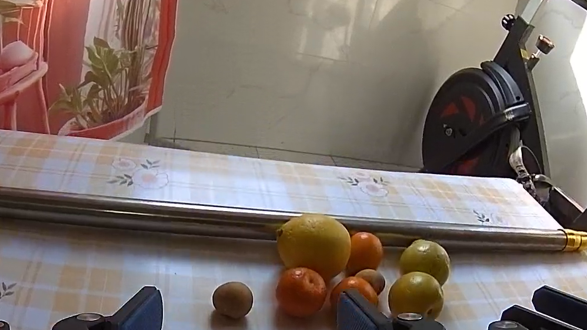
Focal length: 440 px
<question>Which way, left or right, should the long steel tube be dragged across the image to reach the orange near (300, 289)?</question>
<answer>Left.</answer>
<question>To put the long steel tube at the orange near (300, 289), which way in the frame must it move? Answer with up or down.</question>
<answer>Down.</answer>
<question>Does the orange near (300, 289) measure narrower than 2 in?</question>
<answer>Yes.</answer>
